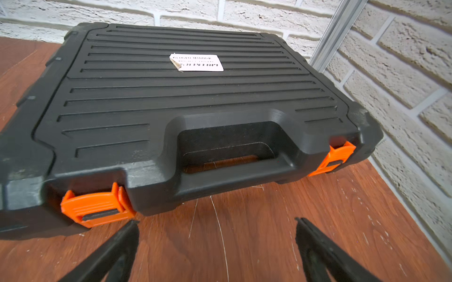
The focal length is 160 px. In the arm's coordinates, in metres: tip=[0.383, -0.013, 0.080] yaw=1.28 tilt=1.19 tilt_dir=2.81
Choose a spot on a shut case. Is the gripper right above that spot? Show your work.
Shut case: at (171, 97)
Where the gripper would land: (211, 248)
Error right in the picture ≈ -0.047 m
Error up in the picture ≈ 0.098 m
Picture right, in the arm's axes = (cos(yaw), sin(yaw)) = (cos(1.28), sin(1.28)) = (0.287, 0.958)
Picture up, in the arm's axes = (-sin(yaw), cos(yaw)) = (-0.958, 0.287)
Move = error right · picture right + error up · picture up = -0.047 · (0.287, 0.958) + 0.098 · (-0.958, 0.287) = (-0.107, -0.017) m
Goal = tip + move = (0.383, -0.013) + (-0.107, -0.017) = (0.276, -0.030) m
Distance to move = √((-0.107)² + (-0.017)²) = 0.108 m
Lined up (within 0.02 m)? 0.108 ≥ 0.02, so no
